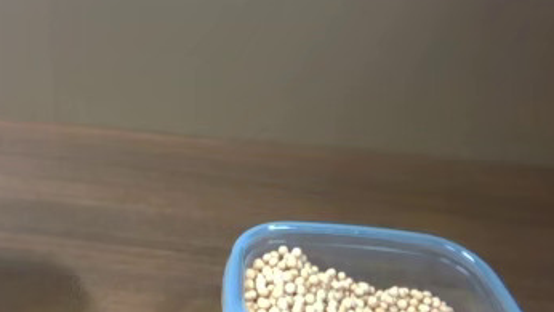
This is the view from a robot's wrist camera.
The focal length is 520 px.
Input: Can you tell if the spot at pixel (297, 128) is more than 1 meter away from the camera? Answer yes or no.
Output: No.
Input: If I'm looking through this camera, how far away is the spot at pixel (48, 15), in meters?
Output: 0.556
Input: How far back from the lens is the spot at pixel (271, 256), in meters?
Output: 0.330
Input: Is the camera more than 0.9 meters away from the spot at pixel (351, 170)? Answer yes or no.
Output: No.
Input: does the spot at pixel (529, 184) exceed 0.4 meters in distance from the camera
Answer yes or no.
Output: Yes.
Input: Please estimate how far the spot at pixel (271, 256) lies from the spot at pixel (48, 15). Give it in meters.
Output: 0.405
